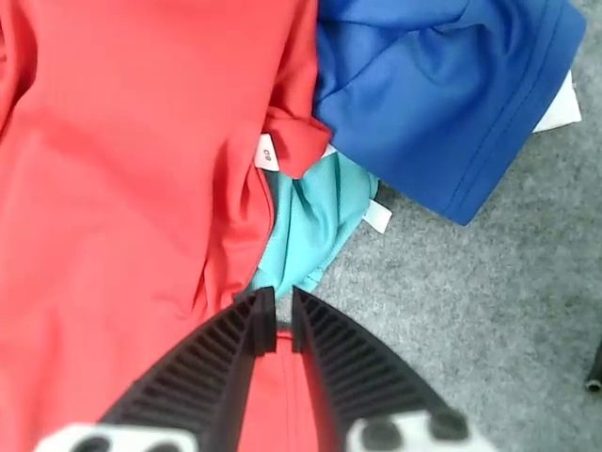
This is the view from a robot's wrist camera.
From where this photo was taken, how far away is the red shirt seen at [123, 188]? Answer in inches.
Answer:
about 6.7 in
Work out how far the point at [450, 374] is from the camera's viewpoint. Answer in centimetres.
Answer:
about 22.1 cm
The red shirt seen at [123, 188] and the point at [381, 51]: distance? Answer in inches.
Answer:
about 4.8 in
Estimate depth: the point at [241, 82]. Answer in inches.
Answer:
about 5.5 in
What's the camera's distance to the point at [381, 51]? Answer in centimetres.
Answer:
about 18.4 cm
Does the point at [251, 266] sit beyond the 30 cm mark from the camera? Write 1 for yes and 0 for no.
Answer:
0
